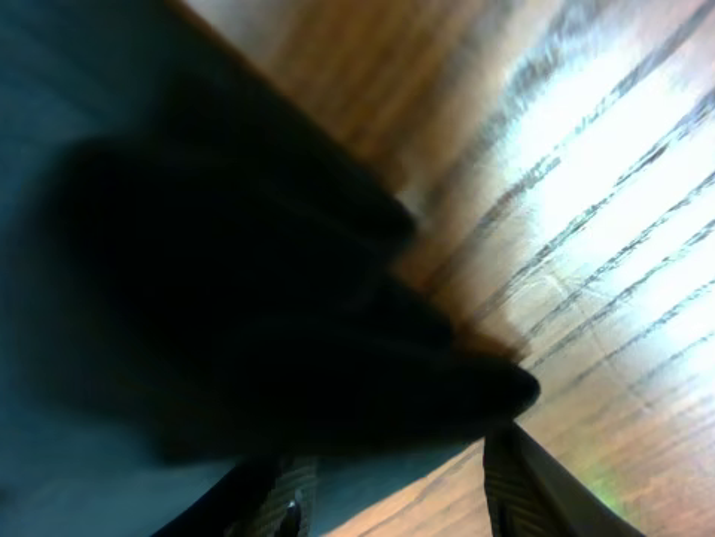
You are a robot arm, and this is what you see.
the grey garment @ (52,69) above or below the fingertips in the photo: Above.
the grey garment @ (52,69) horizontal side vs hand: Left.
